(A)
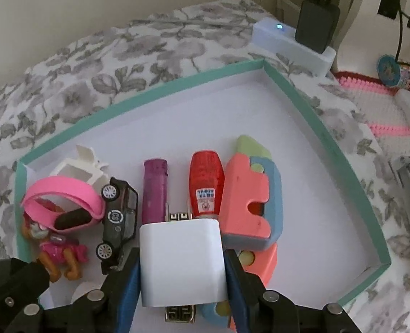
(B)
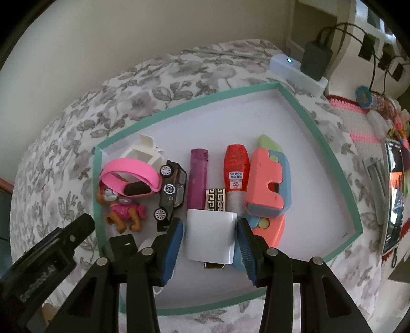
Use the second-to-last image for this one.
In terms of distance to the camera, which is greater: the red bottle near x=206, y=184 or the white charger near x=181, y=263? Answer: The farther one is the red bottle.
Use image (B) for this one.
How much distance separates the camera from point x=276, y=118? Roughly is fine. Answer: Its depth is about 194 millimetres.
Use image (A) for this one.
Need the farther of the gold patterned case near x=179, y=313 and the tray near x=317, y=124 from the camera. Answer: The tray is further.
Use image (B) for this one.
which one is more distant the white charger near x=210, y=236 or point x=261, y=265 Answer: The white charger near x=210, y=236 is farther.
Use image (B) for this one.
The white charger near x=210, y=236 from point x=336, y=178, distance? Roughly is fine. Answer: I get 160 millimetres.
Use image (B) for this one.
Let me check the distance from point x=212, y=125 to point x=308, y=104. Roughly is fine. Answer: I get 171 millimetres.
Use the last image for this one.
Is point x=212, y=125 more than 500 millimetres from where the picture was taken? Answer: no
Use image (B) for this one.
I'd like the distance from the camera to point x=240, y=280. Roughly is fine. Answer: Close to 138 millimetres.
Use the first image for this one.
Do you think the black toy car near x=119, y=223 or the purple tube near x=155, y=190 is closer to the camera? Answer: The black toy car is closer.
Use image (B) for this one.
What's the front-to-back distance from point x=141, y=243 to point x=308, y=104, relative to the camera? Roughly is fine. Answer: 38 millimetres more distance.
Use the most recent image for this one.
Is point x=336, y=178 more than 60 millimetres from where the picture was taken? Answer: yes
